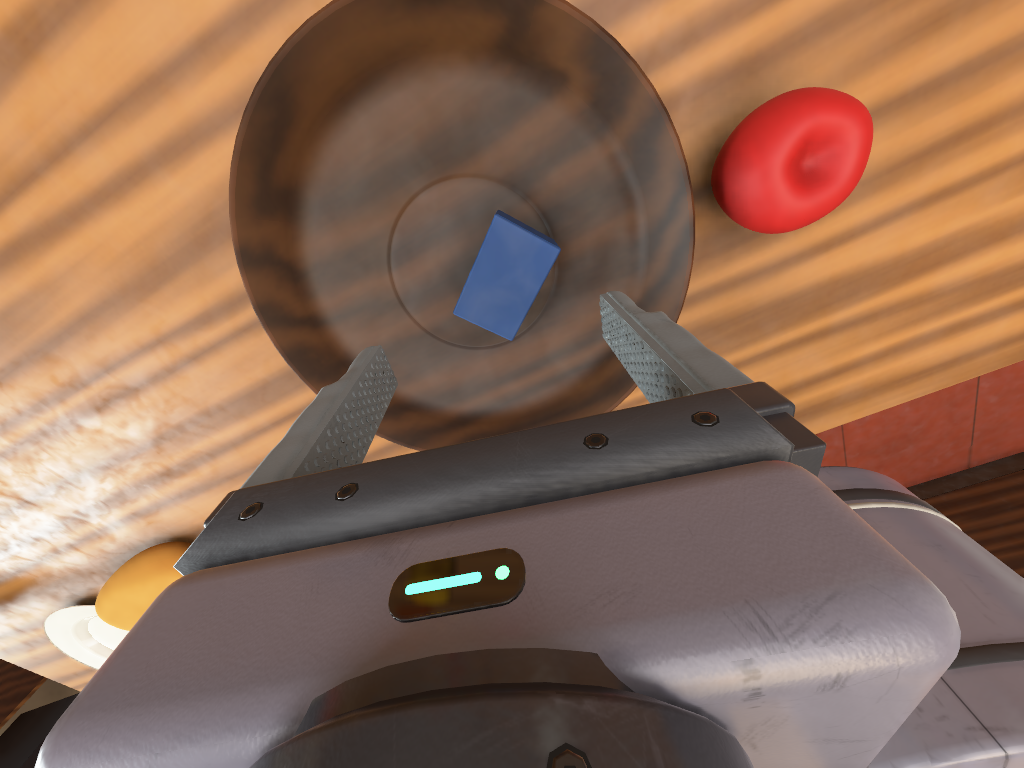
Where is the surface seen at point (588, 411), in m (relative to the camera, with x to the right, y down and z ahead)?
(0.077, 0.028, 0.361)

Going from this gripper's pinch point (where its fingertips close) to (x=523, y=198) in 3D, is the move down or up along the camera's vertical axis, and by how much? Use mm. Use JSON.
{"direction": "up", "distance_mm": 139}

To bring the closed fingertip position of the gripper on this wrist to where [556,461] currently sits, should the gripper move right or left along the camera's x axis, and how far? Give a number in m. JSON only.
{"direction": "right", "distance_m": 0.018}

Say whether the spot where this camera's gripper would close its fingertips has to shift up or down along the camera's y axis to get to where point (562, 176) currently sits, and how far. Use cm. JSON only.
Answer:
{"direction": "up", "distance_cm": 14.9}

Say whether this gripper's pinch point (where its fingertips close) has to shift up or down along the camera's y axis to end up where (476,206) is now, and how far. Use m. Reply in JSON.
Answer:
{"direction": "up", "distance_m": 0.134}

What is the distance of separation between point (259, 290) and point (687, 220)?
0.344m

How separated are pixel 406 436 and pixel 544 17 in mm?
342

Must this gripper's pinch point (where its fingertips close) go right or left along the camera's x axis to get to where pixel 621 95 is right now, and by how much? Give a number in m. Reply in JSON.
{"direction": "right", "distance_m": 0.083}

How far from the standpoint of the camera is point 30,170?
30.8 centimetres

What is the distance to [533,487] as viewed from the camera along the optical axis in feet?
0.205

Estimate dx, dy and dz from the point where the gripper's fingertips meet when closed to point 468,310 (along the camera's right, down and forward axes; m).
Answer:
(-0.028, -0.041, 0.123)

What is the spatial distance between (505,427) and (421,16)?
32.5cm

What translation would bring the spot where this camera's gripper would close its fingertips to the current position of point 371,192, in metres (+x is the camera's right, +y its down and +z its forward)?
(-0.109, -0.139, 0.119)

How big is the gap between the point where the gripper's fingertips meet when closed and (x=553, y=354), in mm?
197

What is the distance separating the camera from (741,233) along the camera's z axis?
333mm

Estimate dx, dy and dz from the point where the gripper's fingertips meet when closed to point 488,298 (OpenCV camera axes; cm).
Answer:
(-1.0, -5.0, 11.8)

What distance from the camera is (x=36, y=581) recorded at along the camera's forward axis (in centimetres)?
58.5

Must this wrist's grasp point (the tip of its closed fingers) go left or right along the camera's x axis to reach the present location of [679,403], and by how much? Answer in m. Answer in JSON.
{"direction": "right", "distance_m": 0.043}

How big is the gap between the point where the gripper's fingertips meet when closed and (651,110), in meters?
0.197

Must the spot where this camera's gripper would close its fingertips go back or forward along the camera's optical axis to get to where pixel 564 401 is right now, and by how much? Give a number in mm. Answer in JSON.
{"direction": "forward", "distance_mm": 194}
